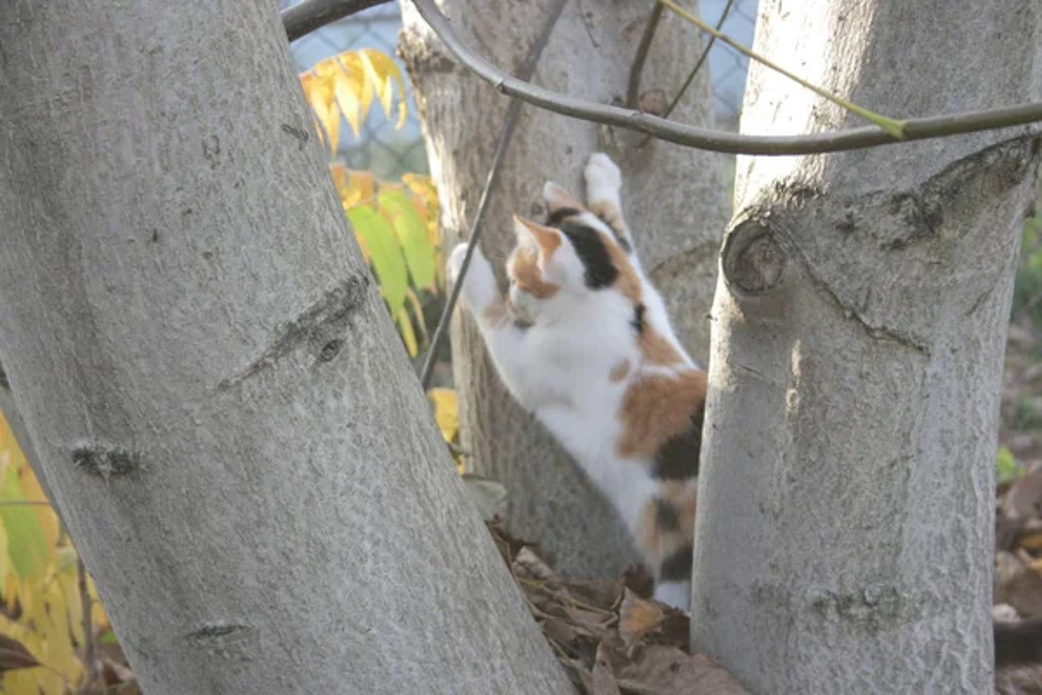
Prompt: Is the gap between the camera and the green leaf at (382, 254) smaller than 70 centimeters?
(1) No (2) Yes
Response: 1

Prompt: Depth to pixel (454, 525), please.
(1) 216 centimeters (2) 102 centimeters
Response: 2

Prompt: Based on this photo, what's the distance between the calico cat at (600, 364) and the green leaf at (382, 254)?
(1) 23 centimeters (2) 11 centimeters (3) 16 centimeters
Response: 1

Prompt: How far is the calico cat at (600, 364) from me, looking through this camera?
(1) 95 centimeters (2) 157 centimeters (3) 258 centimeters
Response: 2

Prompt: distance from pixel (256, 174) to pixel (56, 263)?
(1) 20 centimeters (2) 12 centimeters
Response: 2

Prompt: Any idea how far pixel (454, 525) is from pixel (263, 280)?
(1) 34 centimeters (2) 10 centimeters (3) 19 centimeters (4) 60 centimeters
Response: 3

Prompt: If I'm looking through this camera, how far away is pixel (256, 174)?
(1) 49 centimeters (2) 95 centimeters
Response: 2

